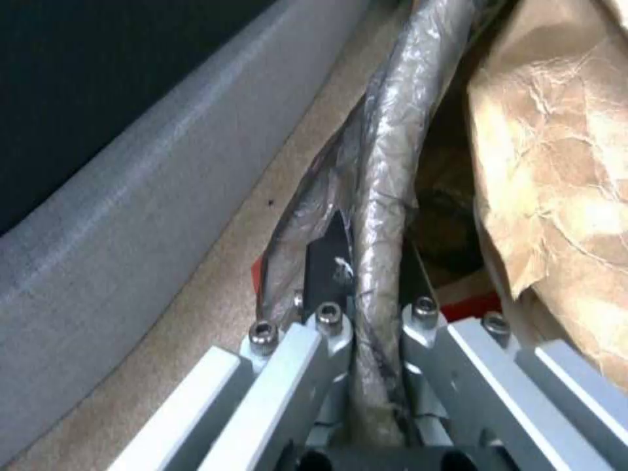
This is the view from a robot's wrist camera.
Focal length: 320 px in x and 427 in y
Using depth, how far is the spot at pixel <122, 283> from the spot at pixel <250, 290>? Round it. Spell it out.
Fifteen centimetres
Estimate how far the spot at pixel <201, 52> lies from the spot at pixel <286, 171> in the physical scene. Round it. Spell it out.
Twenty-one centimetres
From the viewpoint of this shot, is the spot at pixel <122, 283> under 19 centimetres away? (yes/no)
No
Need to know how much deeper the spot at pixel <277, 195> is than the spot at pixel <18, 220>. Round it. Spell it out.
Twenty-five centimetres
Guess how far the spot at pixel <210, 118> is from the lens. Round it. Spell it out.
Thirty-three centimetres
checking depth order, the spot at pixel <250, 290> or the spot at pixel <286, 171> nearer the camera?
The spot at pixel <250, 290>
